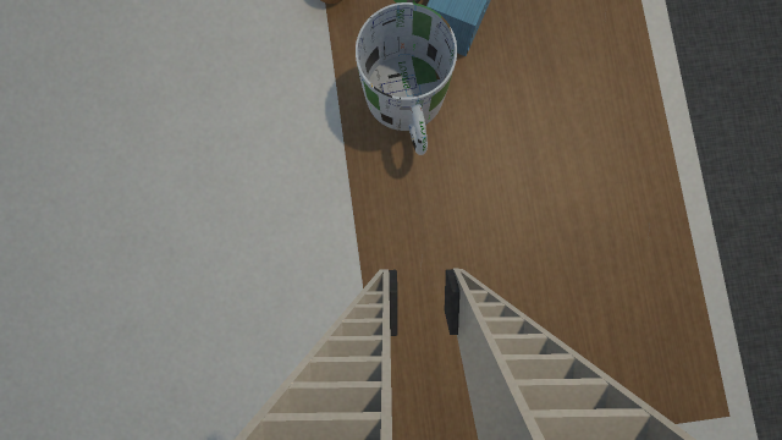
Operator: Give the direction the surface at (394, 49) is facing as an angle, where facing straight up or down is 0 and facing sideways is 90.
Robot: 87°
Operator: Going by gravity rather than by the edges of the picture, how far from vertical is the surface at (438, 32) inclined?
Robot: 1°
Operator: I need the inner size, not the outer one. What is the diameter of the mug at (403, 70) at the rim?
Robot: 8.3 centimetres
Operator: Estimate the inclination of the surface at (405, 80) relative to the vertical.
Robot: 90°
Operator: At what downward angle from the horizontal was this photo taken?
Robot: 83°
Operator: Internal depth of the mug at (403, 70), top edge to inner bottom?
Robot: 9.3 centimetres
